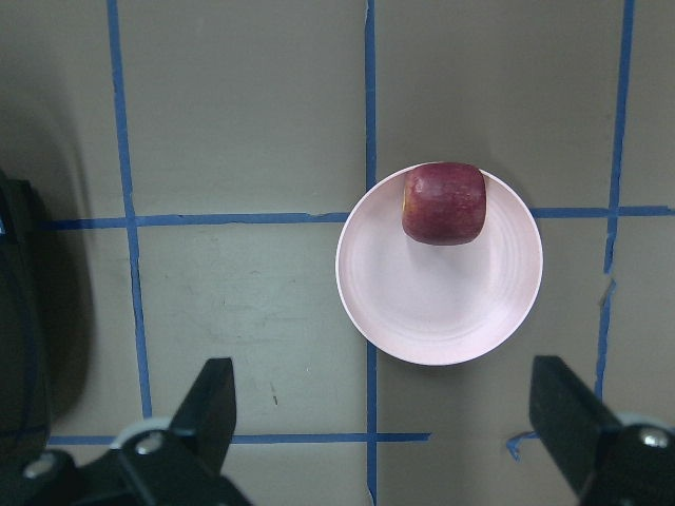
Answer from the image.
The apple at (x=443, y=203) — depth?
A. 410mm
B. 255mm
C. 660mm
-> A.
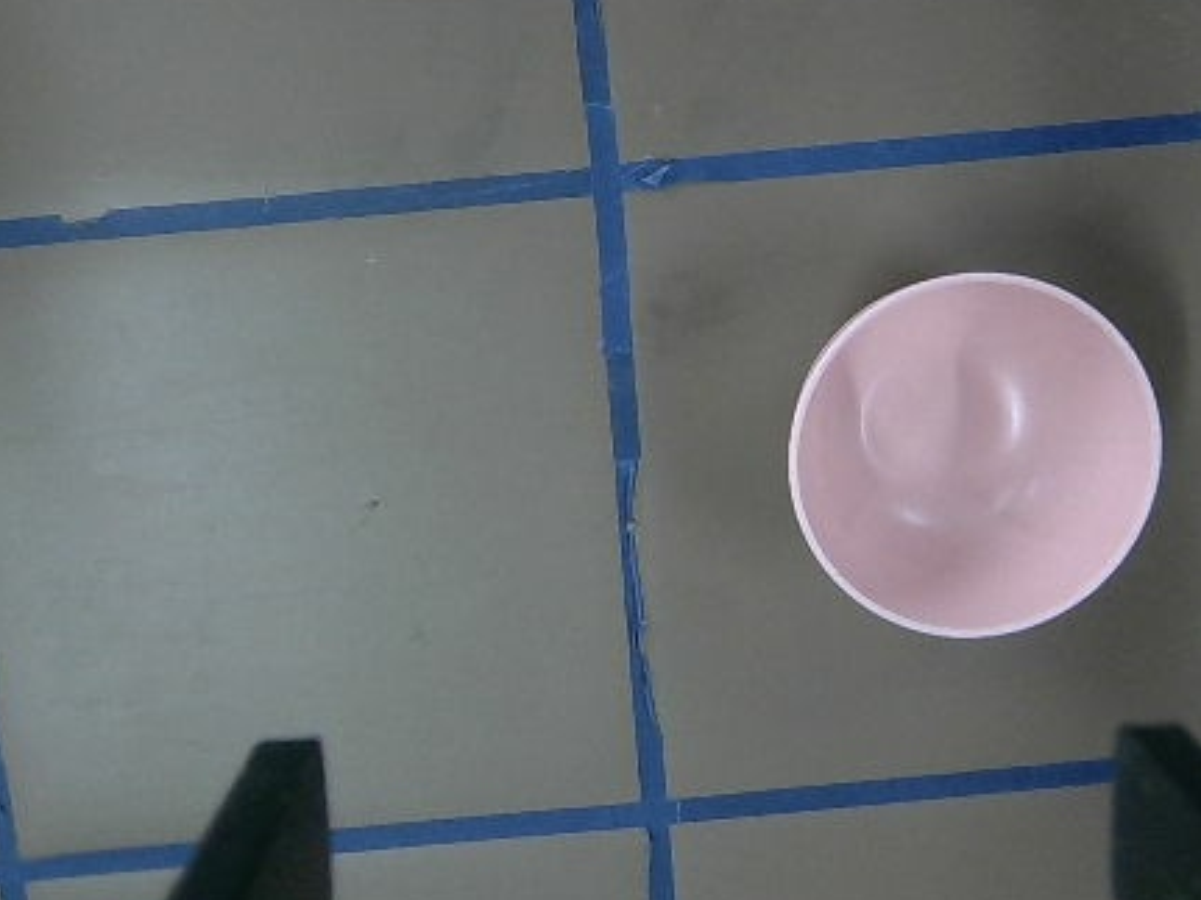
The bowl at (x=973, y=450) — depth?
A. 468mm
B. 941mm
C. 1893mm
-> A.
